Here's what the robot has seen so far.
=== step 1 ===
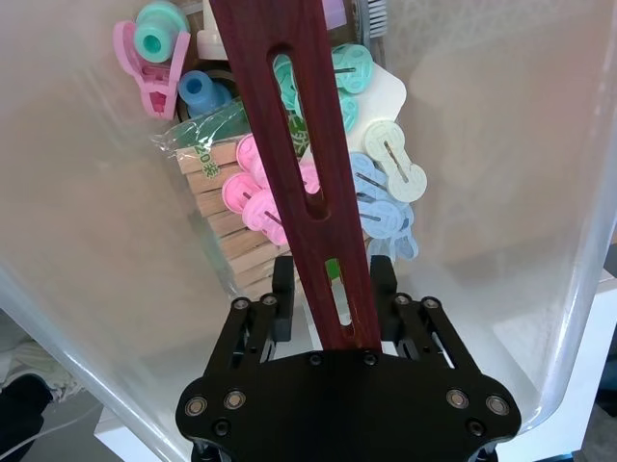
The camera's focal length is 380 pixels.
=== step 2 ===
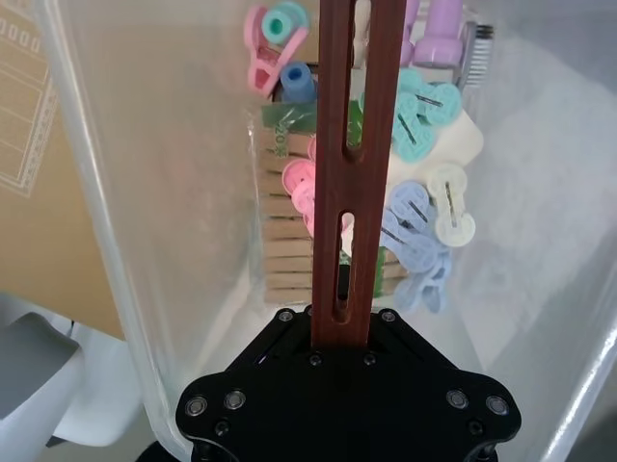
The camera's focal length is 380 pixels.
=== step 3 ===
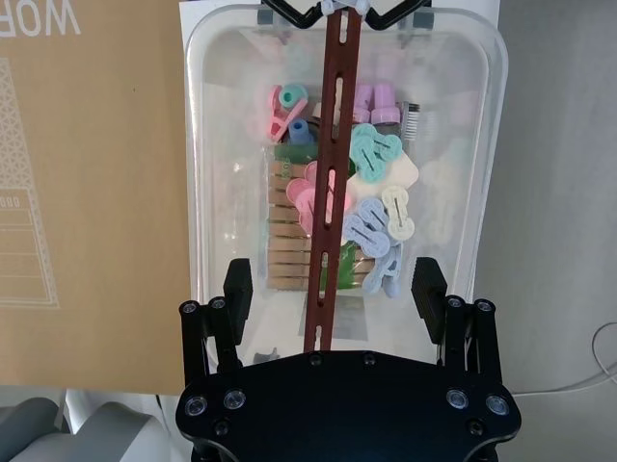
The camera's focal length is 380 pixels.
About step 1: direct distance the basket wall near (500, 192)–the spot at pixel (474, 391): 8.8 inches
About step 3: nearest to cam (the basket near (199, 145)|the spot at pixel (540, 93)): The basket near (199, 145)
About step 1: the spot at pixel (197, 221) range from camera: 10.7 inches
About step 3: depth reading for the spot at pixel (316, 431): 4.0 inches
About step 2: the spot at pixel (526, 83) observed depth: 12.9 inches
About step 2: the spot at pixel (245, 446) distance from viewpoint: 3.8 inches
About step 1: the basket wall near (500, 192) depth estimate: 11.6 inches
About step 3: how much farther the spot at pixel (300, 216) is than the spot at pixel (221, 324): 8.7 inches
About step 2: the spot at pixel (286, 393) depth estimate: 4.4 inches
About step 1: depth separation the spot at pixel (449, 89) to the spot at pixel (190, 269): 2.2 inches
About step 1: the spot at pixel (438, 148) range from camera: 10.4 inches
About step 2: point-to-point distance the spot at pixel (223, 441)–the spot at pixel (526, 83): 14.3 inches
